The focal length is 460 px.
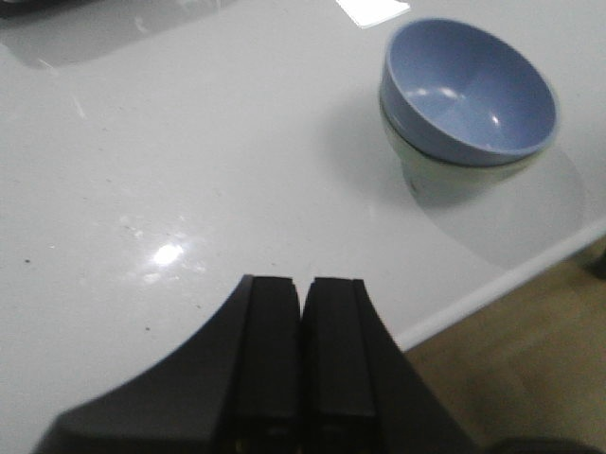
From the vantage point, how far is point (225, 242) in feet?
1.190

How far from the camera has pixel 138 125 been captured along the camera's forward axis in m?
0.433

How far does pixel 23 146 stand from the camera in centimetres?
42.7

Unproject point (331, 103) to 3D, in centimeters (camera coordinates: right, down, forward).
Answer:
(2.6, -9.6, 43.5)

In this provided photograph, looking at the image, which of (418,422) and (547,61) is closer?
(418,422)

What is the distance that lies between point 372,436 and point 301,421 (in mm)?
11

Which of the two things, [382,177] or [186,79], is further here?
[186,79]

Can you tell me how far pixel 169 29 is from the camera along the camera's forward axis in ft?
1.663

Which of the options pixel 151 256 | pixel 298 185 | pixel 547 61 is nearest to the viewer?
pixel 151 256

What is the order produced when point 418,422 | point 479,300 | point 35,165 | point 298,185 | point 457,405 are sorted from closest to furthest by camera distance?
point 418,422
point 479,300
point 298,185
point 35,165
point 457,405

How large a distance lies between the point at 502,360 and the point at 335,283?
1.077 metres

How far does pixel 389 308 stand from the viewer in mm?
329

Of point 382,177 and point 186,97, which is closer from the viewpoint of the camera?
point 382,177

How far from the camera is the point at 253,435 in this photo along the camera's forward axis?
0.239ft

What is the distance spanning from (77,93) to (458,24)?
36.0 centimetres

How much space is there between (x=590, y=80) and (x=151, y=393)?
49.1cm

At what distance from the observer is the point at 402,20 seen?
1.625ft

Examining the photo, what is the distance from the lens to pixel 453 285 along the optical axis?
13.25 inches

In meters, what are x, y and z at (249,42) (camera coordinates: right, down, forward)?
(-0.057, -0.172, 0.489)

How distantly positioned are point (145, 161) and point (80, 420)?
1.217 feet

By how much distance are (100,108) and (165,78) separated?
0.068 metres

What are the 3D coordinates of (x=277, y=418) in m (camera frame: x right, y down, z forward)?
(-0.004, 0.033, 0.072)

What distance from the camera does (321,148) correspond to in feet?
1.338
